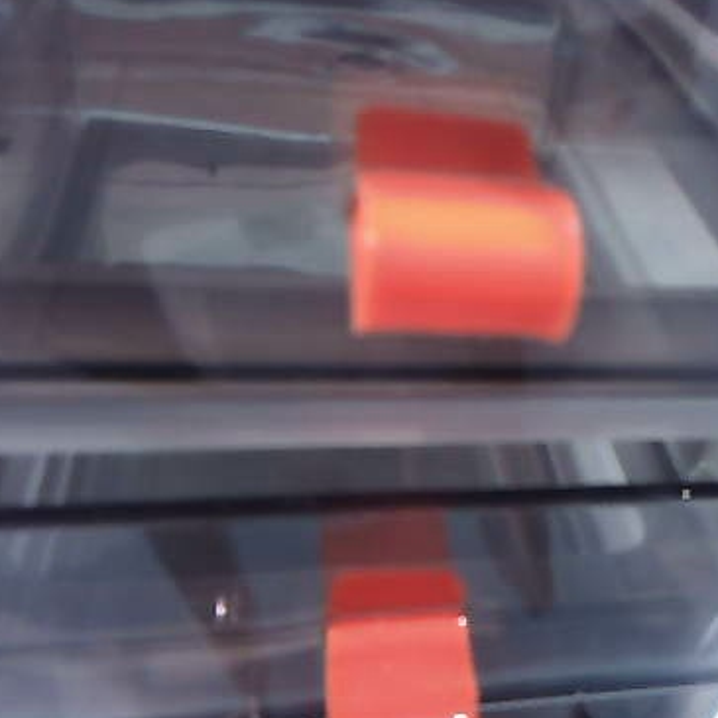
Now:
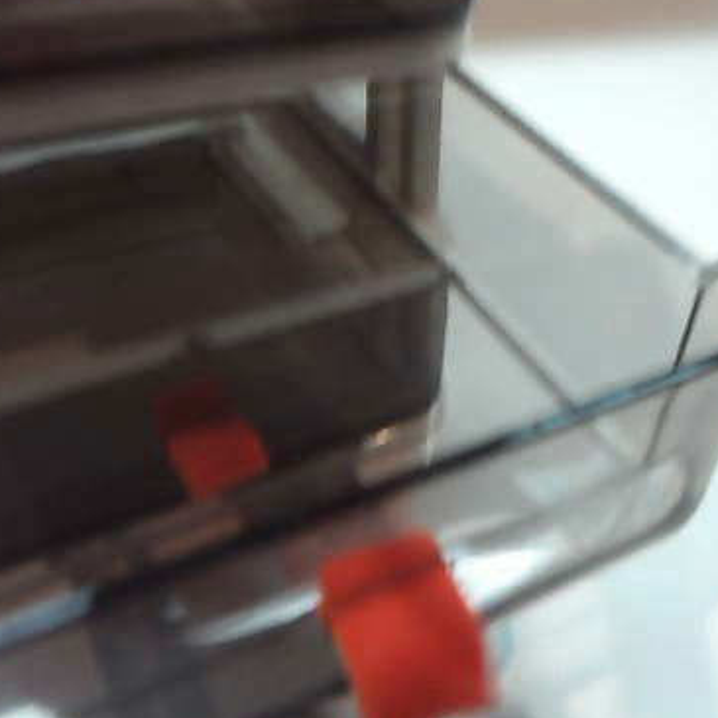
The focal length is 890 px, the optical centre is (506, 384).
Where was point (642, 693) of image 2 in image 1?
out of view
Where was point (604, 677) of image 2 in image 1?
out of view
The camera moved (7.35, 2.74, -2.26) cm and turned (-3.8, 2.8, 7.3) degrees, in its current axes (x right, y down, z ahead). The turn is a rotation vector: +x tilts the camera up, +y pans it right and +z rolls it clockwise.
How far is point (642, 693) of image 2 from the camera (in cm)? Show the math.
Match in image 1: out of view, so can't triangulate
Depth ~ 17.9 cm
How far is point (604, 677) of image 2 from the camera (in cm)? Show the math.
Match in image 1: out of view, so can't triangulate
Depth ~ 18.1 cm
